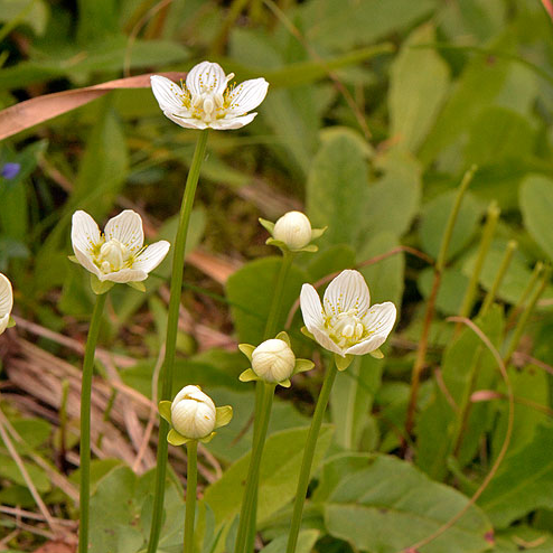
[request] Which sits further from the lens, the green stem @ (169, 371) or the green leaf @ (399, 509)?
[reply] green leaf
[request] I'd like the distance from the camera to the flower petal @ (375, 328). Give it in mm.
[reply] 271
